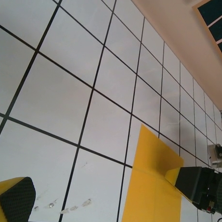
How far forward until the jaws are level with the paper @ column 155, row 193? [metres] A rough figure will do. Roughly 0.20 m.
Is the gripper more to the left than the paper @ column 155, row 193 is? Yep.
